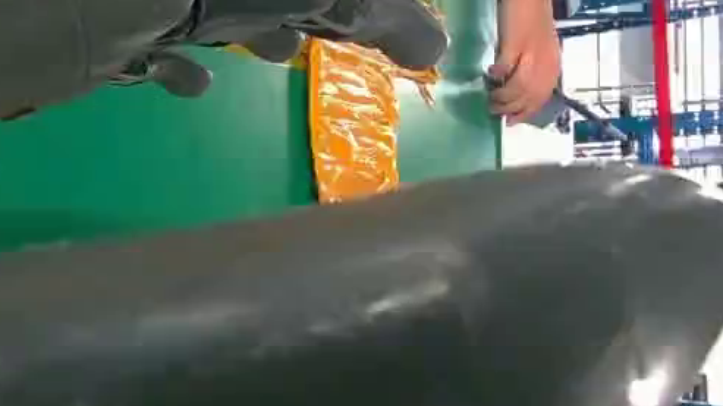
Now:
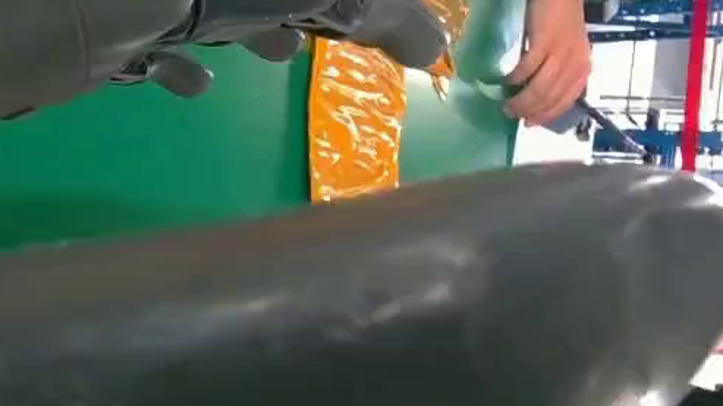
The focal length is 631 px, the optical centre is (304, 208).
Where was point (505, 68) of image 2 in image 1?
[485, 67]
